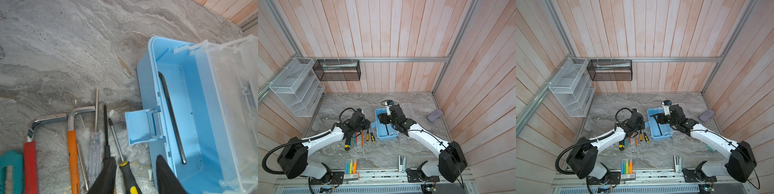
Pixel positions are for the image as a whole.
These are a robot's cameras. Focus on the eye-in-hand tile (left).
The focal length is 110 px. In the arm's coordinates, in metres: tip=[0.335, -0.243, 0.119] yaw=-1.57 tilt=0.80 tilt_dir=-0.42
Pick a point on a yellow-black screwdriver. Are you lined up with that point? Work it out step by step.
Yellow-black screwdriver: at (127, 173)
Going straight down, the gripper lands at: (110, 146)
Error right in the image ≈ 0.027 m
Error up in the image ≈ -0.038 m
Image right, in the arm's axes = (cos(yaw), sin(yaw)) = (cos(-1.57), sin(-1.57)) = (0.001, -1.000)
Image up, in the arm's axes = (-sin(yaw), cos(yaw)) = (1.000, 0.001)
Move = error right × image right + error up × image up = 0.027 × (0.001, -1.000) + (-0.038) × (1.000, 0.001) = (-0.038, -0.027) m
New position = tip + move = (0.335, -0.243) + (-0.038, -0.027) = (0.297, -0.270) m
Distance to move = √((-0.038)² + (-0.027)²) = 0.047 m
Lined up (within 0.02 m)? 0.047 ≥ 0.02, so no
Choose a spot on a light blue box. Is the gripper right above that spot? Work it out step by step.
Light blue box: at (146, 87)
Going straight down, the gripper lands at: (110, 146)
Error right in the image ≈ 0.053 m
Error up in the image ≈ 0.097 m
Image right, in the arm's axes = (cos(yaw), sin(yaw)) = (cos(-1.57), sin(-1.57)) = (0.001, -1.000)
Image up, in the arm's axes = (-sin(yaw), cos(yaw)) = (1.000, 0.001)
Move = error right × image right + error up × image up = 0.053 × (0.001, -1.000) + 0.097 × (1.000, 0.001) = (0.097, -0.053) m
New position = tip + move = (0.335, -0.243) + (0.097, -0.053) = (0.432, -0.296) m
Distance to move = √(0.097² + (-0.053)²) = 0.111 m
Lined up (within 0.02 m)? 0.111 ≥ 0.02, so no
